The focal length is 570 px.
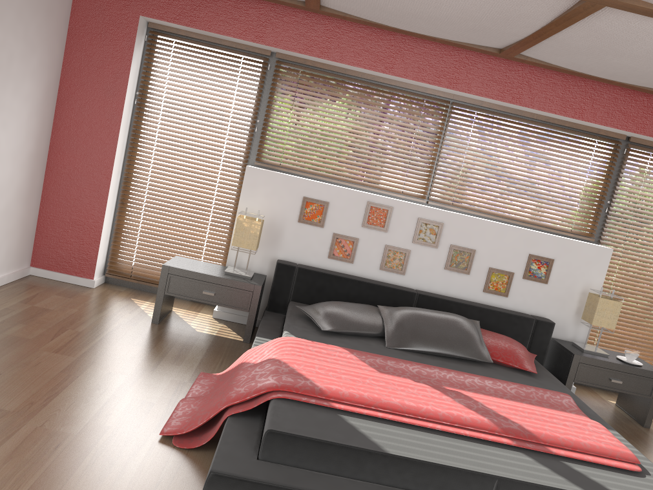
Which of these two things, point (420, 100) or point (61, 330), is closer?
point (61, 330)

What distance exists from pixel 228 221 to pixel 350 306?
1379mm

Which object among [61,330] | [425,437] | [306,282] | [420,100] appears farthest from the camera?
[420,100]

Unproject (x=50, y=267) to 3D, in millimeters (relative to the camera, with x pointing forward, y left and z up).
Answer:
(4477, 2158, -174)

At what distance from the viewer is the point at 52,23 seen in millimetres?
3999

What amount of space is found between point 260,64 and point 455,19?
1735mm

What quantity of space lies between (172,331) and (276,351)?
1192 mm

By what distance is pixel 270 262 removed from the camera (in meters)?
4.41

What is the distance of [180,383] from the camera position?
314 cm

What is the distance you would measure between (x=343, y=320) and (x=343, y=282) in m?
0.63

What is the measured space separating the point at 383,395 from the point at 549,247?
241cm

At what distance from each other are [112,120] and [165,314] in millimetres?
1524

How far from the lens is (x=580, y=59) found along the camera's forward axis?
366 centimetres

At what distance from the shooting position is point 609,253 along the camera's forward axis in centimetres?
445

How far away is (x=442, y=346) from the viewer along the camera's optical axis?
143 inches

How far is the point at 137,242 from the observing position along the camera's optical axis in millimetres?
4706

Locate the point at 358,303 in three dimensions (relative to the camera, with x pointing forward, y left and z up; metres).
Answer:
(3.96, -0.22, -0.40)

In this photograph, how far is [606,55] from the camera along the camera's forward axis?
3.41 meters

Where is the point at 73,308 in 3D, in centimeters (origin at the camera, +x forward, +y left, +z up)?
(393, 173, -44)

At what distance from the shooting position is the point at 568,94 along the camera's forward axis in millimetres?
4373

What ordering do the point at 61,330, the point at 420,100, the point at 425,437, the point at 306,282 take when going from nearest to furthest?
the point at 425,437 < the point at 61,330 < the point at 306,282 < the point at 420,100

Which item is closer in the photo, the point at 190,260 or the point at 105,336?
the point at 105,336
